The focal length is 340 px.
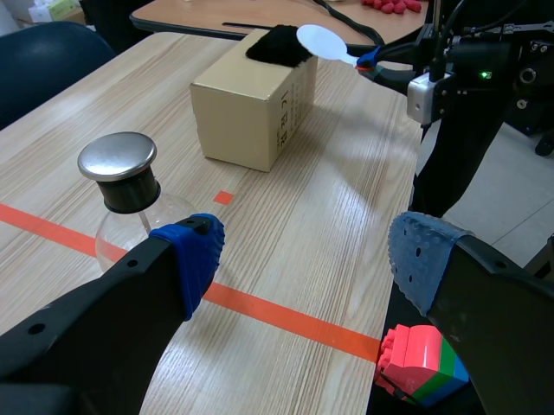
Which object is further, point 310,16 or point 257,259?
point 310,16

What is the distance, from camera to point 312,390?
263mm

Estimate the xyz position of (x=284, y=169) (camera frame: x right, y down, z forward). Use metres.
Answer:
(0.006, -0.058, 0.433)

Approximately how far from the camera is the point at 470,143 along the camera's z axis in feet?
1.43

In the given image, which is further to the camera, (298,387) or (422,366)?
(298,387)

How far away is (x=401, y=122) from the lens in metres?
0.49

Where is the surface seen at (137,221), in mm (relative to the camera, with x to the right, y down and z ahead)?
(-103, 5, 246)

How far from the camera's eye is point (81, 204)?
1.319ft

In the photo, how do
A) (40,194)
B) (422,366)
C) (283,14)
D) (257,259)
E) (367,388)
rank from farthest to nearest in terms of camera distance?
(283,14) > (40,194) > (257,259) > (367,388) > (422,366)

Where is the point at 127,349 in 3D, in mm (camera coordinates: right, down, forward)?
(-37, 33, 83)

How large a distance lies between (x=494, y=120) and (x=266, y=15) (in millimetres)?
584

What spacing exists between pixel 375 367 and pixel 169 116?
44.2cm

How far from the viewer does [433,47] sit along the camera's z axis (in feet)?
1.22

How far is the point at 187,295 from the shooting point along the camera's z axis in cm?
11.0

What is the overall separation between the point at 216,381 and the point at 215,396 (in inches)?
0.42

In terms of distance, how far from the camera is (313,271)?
1.094ft

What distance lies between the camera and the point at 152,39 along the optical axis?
0.71 metres

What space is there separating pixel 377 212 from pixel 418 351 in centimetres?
17.4

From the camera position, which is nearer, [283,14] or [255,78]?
[255,78]

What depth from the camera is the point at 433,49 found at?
0.37m

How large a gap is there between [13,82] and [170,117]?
0.941 ft

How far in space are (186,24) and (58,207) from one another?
1.799 feet

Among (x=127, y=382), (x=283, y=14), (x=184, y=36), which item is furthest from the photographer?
(x=283, y=14)
